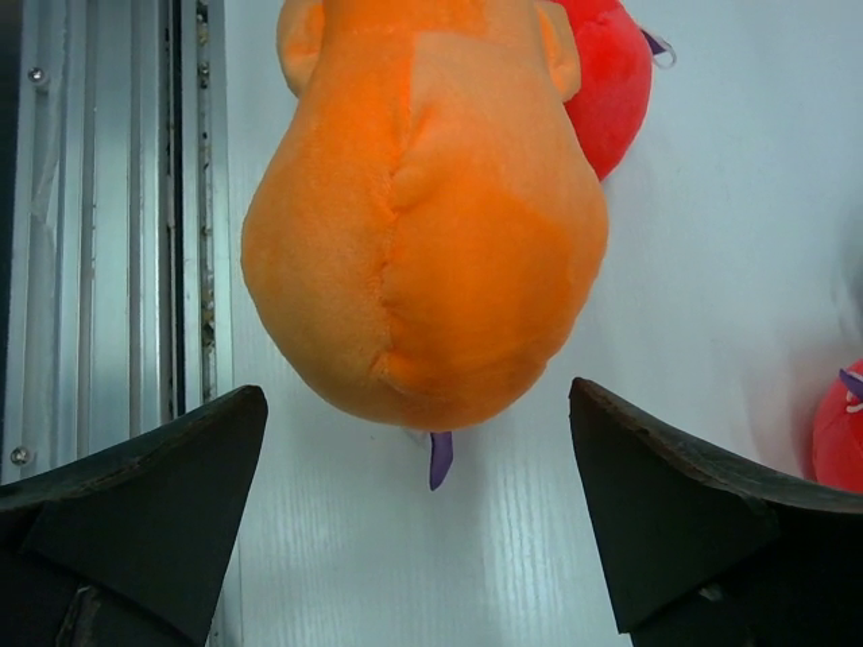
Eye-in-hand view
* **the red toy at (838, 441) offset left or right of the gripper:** right 19.8 cm
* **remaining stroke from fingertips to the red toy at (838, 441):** 3.8 cm
